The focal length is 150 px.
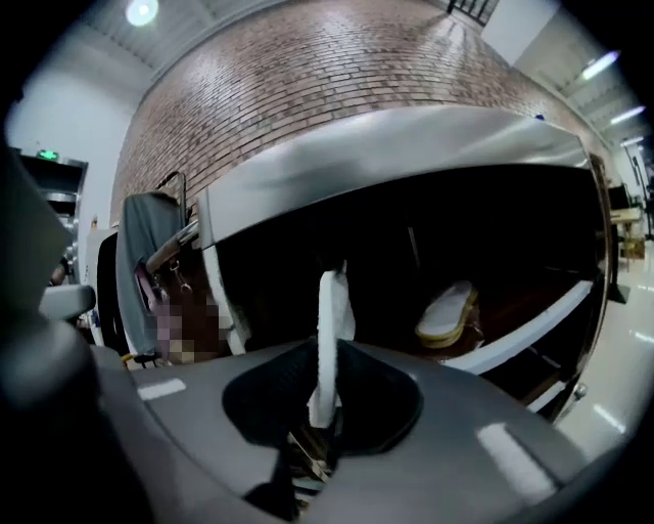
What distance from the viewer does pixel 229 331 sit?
0.515 feet

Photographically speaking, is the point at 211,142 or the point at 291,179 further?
the point at 211,142

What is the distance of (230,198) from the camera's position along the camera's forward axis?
5.64 inches

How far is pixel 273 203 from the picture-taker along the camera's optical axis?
0.437ft

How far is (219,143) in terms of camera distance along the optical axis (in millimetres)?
657

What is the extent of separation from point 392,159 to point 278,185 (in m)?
0.103

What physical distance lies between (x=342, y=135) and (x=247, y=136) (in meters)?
0.871

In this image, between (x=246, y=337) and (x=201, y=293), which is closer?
(x=246, y=337)

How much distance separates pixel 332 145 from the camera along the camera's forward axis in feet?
0.389

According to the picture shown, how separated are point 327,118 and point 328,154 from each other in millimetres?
739

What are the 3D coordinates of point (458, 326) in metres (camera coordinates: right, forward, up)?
(0.197, 0.185, -0.101)

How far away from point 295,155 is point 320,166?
0.028m

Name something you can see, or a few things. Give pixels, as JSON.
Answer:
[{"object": "cart shelf", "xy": [531, 329]}, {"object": "slipper", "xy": [329, 329]}]

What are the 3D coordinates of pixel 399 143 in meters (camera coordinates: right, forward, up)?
(0.060, 0.108, 0.101)

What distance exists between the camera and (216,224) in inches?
5.89

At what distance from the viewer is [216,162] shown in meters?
0.664

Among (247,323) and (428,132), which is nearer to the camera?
(428,132)

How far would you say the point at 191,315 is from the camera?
214mm
